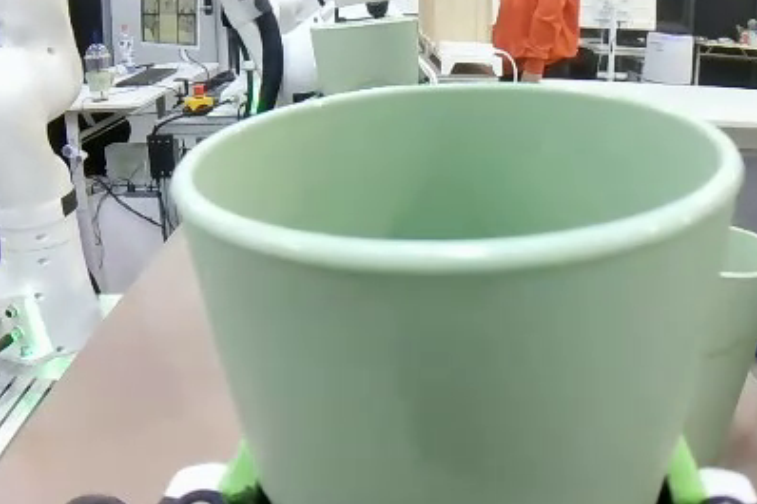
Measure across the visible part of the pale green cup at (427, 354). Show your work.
Actual size ≈ 5.8 cm
Edges: (221, 354), (697, 354)
Size in pixels = 697 − 221 = 476 px
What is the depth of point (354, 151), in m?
0.125
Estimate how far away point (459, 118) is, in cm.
12.8
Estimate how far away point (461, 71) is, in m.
2.169
